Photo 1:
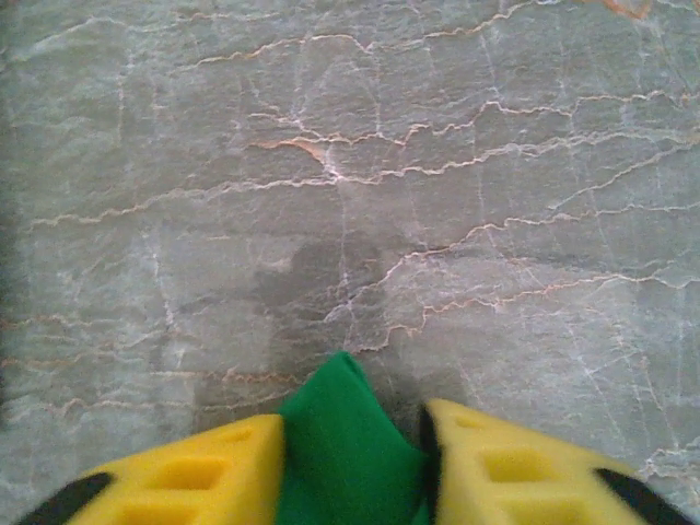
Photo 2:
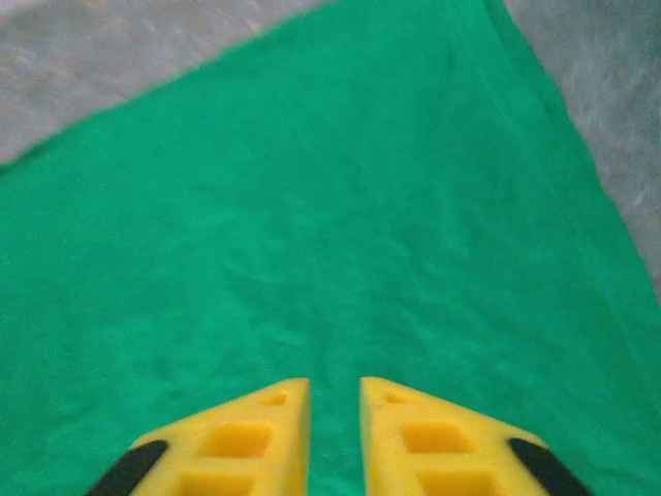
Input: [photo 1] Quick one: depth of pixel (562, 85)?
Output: The depth is 10.5 cm.
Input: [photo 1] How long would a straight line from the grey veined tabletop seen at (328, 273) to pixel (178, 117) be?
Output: Close to 5.0 cm.
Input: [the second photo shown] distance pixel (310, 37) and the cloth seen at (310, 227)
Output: I get 12.5 cm.
